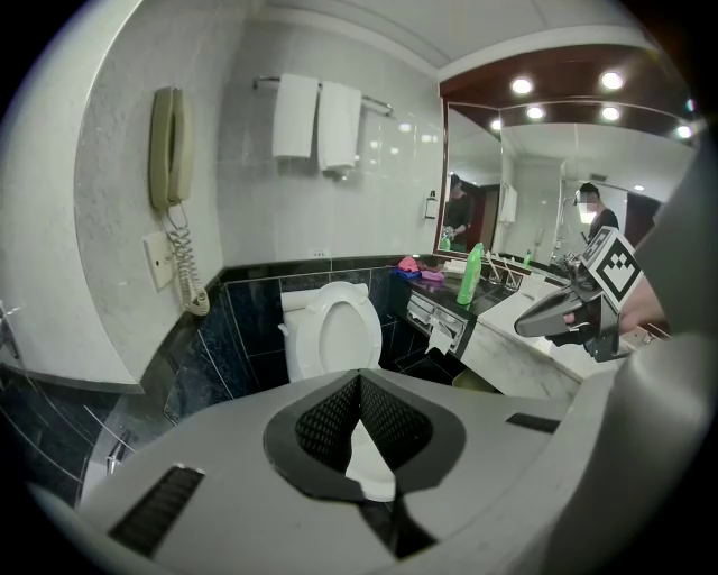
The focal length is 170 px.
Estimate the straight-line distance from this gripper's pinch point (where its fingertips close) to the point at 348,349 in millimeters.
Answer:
616

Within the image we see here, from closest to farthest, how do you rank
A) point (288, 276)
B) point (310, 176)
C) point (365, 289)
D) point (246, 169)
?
1. point (246, 169)
2. point (310, 176)
3. point (288, 276)
4. point (365, 289)

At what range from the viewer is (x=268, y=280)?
0.68m

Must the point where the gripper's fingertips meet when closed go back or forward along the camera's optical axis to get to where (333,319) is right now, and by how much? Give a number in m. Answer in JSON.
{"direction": "forward", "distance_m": 0.530}

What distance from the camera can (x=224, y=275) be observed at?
0.57 m

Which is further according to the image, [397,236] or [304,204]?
[397,236]

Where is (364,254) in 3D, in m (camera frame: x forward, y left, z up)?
(0.850, -0.032, 0.162)

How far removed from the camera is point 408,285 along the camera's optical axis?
2.767 feet

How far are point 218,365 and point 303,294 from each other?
1.406ft

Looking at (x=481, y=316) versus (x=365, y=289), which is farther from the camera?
(x=365, y=289)

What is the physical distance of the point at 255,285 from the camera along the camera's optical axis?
663 mm

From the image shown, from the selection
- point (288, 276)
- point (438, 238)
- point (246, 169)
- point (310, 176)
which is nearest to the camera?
point (246, 169)

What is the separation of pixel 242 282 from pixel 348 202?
1.885 feet

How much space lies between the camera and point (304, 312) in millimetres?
568

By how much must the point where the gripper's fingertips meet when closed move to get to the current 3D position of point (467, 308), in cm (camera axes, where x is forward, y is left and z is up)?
(47.2, -41.2, -3.1)

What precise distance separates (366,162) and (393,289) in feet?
2.21

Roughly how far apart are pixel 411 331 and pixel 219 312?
1233 millimetres

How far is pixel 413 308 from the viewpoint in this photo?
831mm

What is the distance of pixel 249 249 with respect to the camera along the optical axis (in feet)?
1.98

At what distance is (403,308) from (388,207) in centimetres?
54.1

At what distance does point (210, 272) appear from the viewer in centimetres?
44.5

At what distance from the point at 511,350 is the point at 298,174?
3.278 ft

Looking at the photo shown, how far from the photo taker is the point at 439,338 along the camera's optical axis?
0.67m

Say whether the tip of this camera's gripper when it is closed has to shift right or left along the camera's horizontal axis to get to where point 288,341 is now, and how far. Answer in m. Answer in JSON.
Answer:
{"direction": "left", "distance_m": 0.291}

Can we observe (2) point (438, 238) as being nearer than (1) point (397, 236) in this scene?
No

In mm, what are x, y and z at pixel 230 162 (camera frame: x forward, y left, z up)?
(450, 465, 454)

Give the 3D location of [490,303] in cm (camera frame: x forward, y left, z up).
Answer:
(62.2, -57.5, -7.6)
